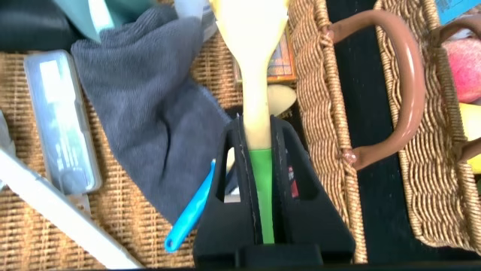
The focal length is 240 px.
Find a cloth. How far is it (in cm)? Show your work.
Location: (143, 113)
Endpoints: (127, 23), (200, 183)
Size in pixels = sqrt((200 - 127)^2 + (183 - 23)^2) = 176 px
Actual size: about 12.8 cm
Distance = focal length * actual size / size in pixels = 240 * 12.8 / 176 = 17.5 cm
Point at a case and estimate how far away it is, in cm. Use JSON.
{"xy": [65, 120], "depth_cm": 20.3}
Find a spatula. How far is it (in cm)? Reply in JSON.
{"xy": [252, 45], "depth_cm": 10.3}
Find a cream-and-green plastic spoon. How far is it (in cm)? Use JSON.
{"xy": [256, 89], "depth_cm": 10.9}
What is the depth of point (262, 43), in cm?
10.3
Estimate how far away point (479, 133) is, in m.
0.219
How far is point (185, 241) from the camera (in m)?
0.216
